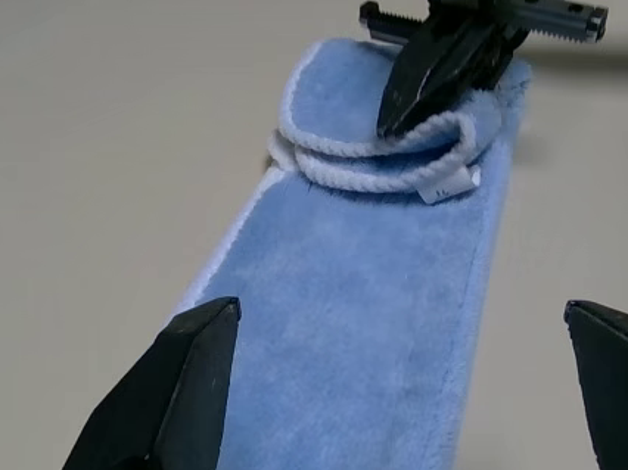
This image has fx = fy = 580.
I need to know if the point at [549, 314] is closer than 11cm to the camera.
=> No.
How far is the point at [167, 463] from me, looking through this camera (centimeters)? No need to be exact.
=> Depth: 8cm.
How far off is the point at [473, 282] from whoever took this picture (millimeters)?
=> I'd estimate 240mm.
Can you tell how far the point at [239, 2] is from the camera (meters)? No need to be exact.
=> The camera is 0.50m from the point at [239, 2].
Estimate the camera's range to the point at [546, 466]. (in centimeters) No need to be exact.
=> Its depth is about 18cm.
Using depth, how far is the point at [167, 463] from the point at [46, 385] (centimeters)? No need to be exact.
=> Around 17cm.
